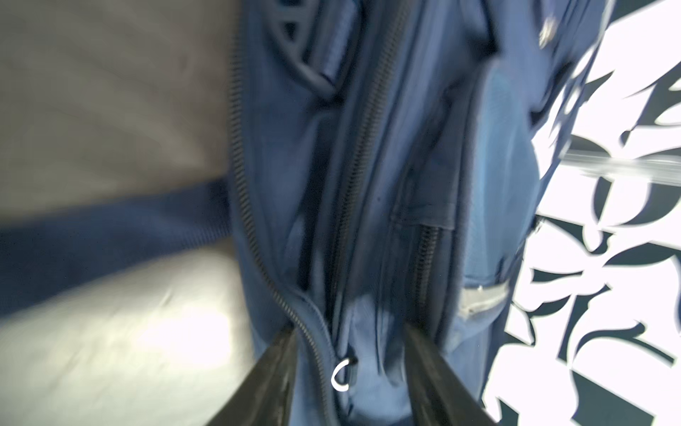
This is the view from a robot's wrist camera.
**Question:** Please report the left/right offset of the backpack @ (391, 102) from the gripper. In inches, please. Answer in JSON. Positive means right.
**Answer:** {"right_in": 0.6}

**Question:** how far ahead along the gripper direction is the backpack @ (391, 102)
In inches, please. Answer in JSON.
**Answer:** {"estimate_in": 1.0}

